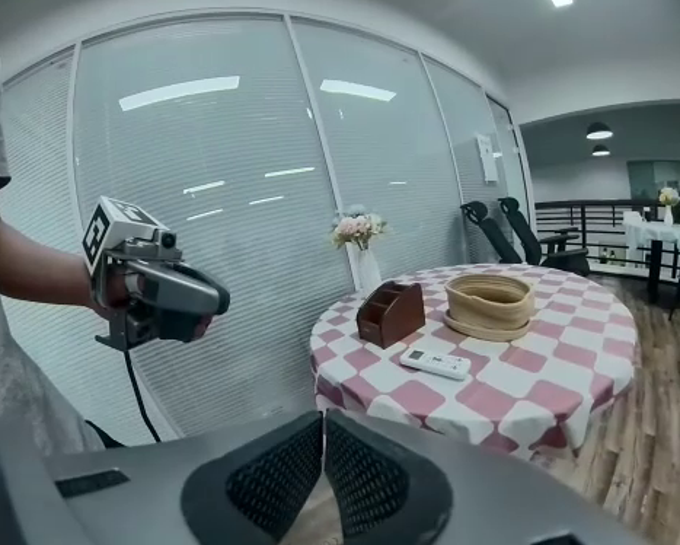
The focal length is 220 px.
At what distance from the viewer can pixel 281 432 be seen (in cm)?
7.2

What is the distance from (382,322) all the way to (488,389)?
259mm

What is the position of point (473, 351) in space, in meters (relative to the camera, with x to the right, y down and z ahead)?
(0.280, 0.156, 0.401)

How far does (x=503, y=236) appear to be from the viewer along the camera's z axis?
1496 mm

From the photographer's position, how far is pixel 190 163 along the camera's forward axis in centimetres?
75.6

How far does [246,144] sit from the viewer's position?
0.867m

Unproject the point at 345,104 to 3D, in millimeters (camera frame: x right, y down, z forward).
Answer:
(43, -934, 1093)

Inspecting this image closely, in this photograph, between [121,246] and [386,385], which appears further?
[386,385]

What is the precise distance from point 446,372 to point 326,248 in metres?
0.818

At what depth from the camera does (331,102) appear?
1.051 metres

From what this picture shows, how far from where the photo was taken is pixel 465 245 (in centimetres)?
168.8

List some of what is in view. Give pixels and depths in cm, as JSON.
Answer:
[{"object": "remote", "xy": [436, 363], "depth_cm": 37.2}]

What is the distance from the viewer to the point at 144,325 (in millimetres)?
180

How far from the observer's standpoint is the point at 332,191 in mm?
1072

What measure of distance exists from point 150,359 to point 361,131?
1.519 meters

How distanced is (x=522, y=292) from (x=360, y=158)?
1.013 metres

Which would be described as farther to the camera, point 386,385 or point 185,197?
point 185,197

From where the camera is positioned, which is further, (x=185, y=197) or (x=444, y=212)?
(x=444, y=212)
